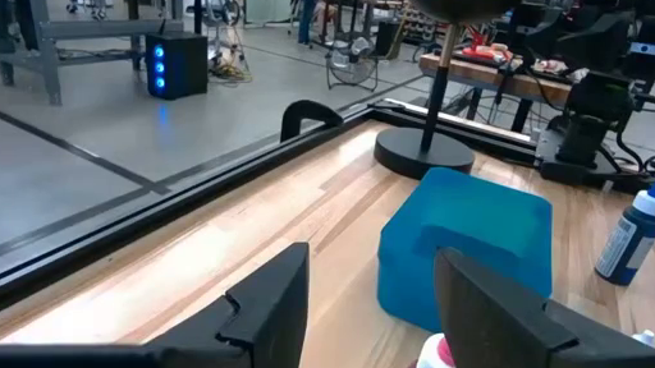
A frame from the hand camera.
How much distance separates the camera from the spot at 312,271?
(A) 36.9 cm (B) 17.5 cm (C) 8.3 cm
(A)

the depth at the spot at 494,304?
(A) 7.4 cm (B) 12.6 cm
(A)

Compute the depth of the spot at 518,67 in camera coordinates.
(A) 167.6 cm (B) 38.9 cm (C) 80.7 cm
(A)

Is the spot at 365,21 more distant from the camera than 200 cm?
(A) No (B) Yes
(B)

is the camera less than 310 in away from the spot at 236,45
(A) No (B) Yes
(B)

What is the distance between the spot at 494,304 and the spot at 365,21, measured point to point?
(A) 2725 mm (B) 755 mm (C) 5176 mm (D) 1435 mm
(C)

